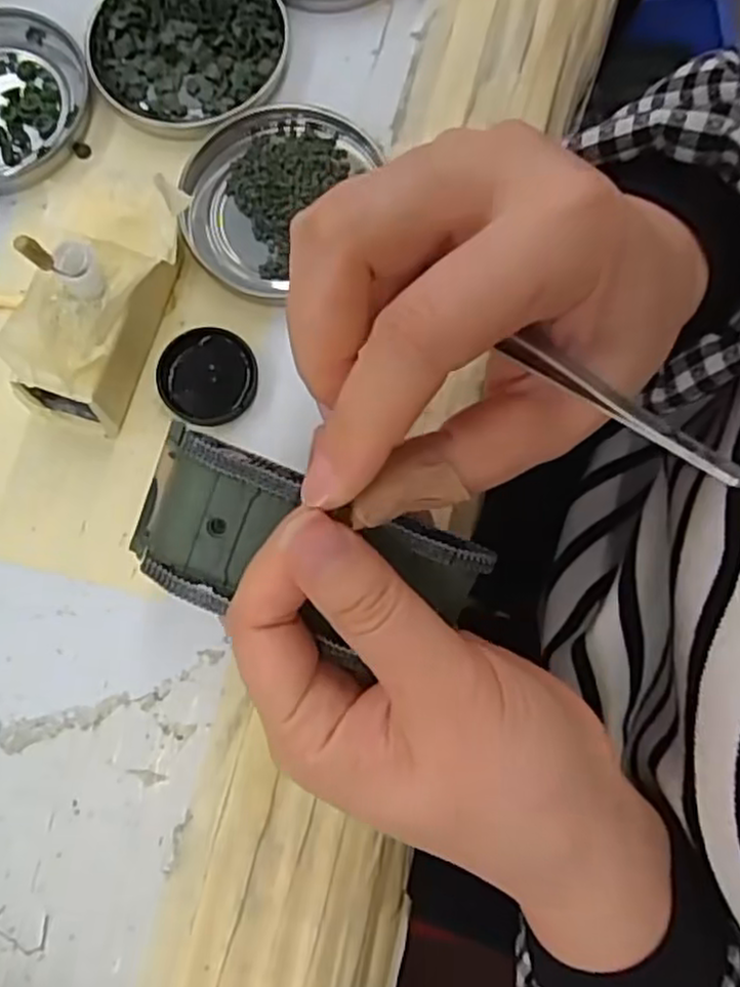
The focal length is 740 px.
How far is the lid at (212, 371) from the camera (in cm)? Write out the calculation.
Opposite edges: (155, 377), (258, 377)
Real size ≈ 3.8 cm
Apparent size = 258 - 155 = 103 px
Depth = focal length * real size / apparent size = 740 * 3.8 / 103 = 27.3 cm
